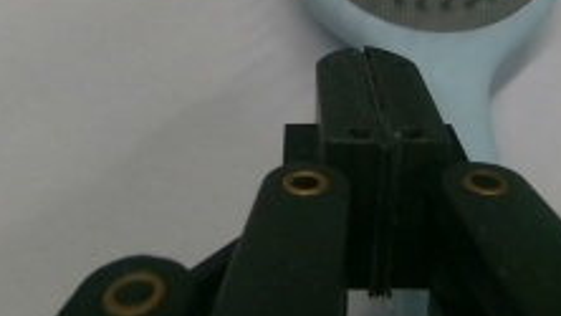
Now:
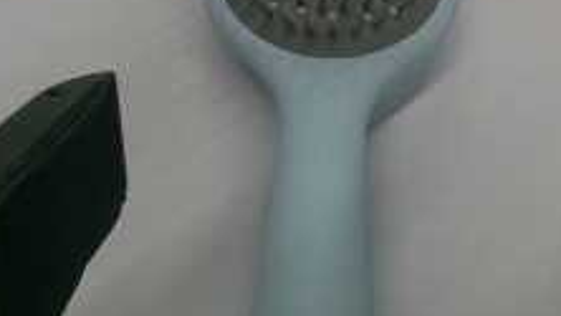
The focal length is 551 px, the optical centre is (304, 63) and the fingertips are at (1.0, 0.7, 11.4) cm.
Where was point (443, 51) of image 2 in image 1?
[543, 30]
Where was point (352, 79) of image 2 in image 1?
[470, 53]
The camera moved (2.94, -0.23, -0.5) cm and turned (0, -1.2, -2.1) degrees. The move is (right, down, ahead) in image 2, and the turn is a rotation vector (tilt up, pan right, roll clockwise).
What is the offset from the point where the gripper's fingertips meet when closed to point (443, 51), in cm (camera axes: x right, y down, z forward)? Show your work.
Match in image 1: (543, 30)
Lens distortion: small
Corrected for the turn = (543, 30) rotated by (0, 1.2, 2.1) degrees = (558, 39)
Parallax in x = 558 - 443 = 115 px
Pixels from centre = 558 - 304 = 254 px
Depth = (focal length · move right - pixels from centre · move ahead) / parallax = (551 · 2.94 - 254 · (-0.5)) / 115 = (1619.94 - (-127)) / 115 = 1746.94 / 115 = 15.2 cm
Right of the camera = (x - centre x) · depth / focal length = (443 - 304) · 15.2 / 551 = 3.8 cm
Down from the camera = (y - centre y) · depth / focal length = (51 - 63) · 15.2 / 551 = -0.3 cm
From the fingertips = (right, down, depth) - fingertips = (3.8, -0.3, 15.2) - (1.0, 0.7, 11.4) = (2.8, -1.0, 3.8) cm
Is that point where the fingertips would close? no
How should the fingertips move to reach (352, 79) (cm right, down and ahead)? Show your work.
Match in image 1: (470, 53)
Lens distortion: small
Corrected for the turn = (470, 53) rotated by (0, 1.2, 2.1) degrees = (483, 59)
Parallax in x = 483 - 352 = 131 px
Pixels from centre = 483 - 304 = 179 px
Depth = (focal length · move right - pixels from centre · move ahead) / parallax = (551 · 2.94 - 179 · (-0.5)) / 131 = (1619.94 - (-89.5)) / 131 = 1709.44 / 131 = 13.0 cm
Right of the camera = (x - centre x) · depth / focal length = (352 - 304) · 13.0 / 551 = 1.1 cm
Down from the camera = (y - centre y) · depth / focal length = (79 - 63) · 13.0 / 551 = 0.4 cm
From the fingertips = (right, down, depth) - fingertips = (1.1, 0.4, 13.0) - (1.0, 0.7, 11.4) = (0.1, -0.3, 1.6) cm
Is that point where the fingertips would close? no
